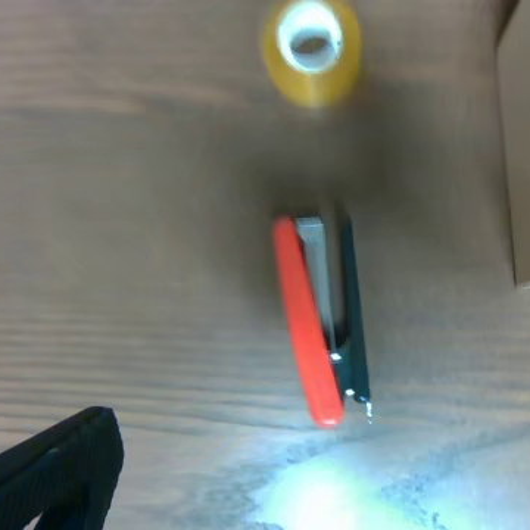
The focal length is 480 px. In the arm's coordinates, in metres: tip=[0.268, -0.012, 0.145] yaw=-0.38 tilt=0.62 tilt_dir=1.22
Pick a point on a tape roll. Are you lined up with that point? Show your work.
Tape roll: pixel (312, 27)
Going straight down, the gripper lands at: (341, 384)
Error right in the image ~ -0.016 m
Error up in the image ~ 0.183 m
Image right, in the arm's axes = (cos(yaw), sin(yaw)) = (cos(-0.38), sin(-0.38)) = (0.929, -0.371)
Image up, in the arm's axes = (-sin(yaw), cos(yaw)) = (0.371, 0.929)
Move = error right * image right + error up * image up = -0.016 * (0.929, -0.371) + 0.183 * (0.371, 0.929) = (0.053, 0.176) m
Goal = tip + move = (0.268, -0.012) + (0.053, 0.176) = (0.321, 0.164) m
Distance to move = sqrt(0.053**2 + 0.176**2) = 0.184 m
Lined up (within 0.02 m)? 0.184 >= 0.02, so no
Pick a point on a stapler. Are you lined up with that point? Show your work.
Stapler: pixel (312, 237)
Going straight down, the gripper lands at: (341, 384)
Error right in the image ~ -0.015 m
Error up in the image ~ 0.072 m
Image right, in the arm's axes = (cos(yaw), sin(yaw)) = (cos(-0.38), sin(-0.38)) = (0.929, -0.371)
Image up, in the arm's axes = (-sin(yaw), cos(yaw)) = (0.371, 0.929)
Move = error right * image right + error up * image up = -0.015 * (0.929, -0.371) + 0.072 * (0.371, 0.929) = (0.013, 0.072) m
Goal = tip + move = (0.268, -0.012) + (0.013, 0.072) = (0.281, 0.060) m
Distance to move = sqrt(0.013**2 + 0.072**2) = 0.073 m
Lined up (within 0.02 m)? 0.073 >= 0.02, so no
